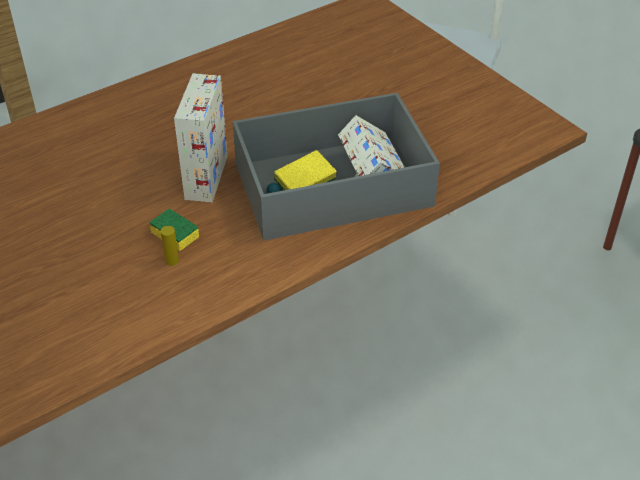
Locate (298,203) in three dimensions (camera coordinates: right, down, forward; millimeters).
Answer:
(-44, -74, 1941)

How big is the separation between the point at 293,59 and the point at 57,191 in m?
0.723

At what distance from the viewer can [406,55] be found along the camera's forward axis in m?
2.481

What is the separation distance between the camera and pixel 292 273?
1.917 metres

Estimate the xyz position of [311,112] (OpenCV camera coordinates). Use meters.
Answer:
(-0.019, -0.282, 2.116)

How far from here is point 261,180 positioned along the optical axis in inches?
83.39

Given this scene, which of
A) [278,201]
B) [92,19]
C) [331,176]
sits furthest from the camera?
[92,19]

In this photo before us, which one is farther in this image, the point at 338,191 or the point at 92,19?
the point at 92,19

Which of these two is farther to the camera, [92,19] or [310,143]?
[92,19]

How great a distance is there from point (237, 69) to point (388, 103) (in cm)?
47.2

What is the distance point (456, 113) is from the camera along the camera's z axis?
7.550ft

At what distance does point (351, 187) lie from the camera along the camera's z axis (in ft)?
6.408

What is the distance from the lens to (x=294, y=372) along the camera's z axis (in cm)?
273.2

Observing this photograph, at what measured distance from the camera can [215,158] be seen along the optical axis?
6.747 feet

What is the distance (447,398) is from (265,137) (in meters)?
0.983

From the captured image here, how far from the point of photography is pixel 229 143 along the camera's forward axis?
2.217m

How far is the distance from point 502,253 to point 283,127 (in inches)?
47.36

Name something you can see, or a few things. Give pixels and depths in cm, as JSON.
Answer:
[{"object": "box", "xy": [201, 137], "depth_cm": 194.7}]
